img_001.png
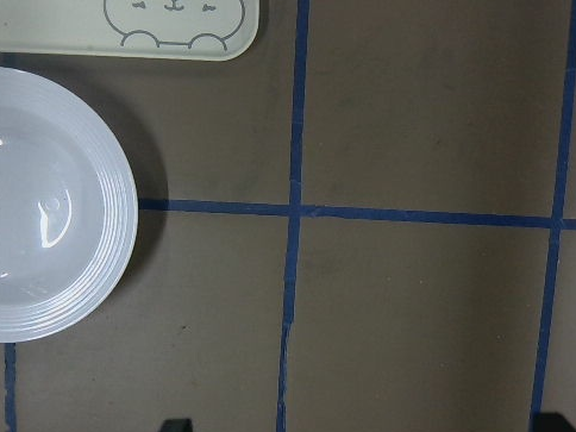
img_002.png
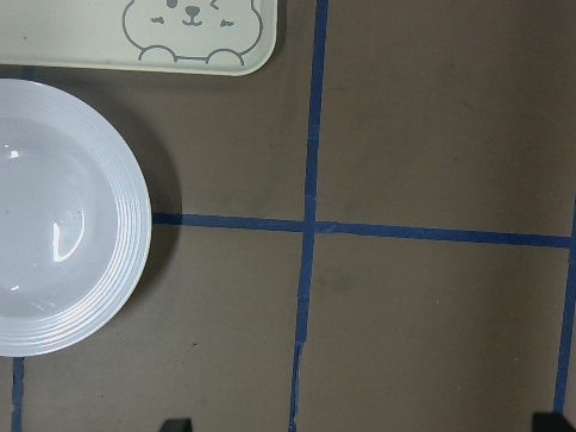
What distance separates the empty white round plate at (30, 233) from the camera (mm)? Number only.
485

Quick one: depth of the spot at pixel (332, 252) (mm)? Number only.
484

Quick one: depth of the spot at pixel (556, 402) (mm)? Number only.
486

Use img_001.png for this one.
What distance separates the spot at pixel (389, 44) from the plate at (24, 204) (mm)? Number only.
343

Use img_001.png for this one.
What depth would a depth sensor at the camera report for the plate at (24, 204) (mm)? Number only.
486

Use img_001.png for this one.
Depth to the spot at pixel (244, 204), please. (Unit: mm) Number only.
490

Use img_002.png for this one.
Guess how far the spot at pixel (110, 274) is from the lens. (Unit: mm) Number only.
475

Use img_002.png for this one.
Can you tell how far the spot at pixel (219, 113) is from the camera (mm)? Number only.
478

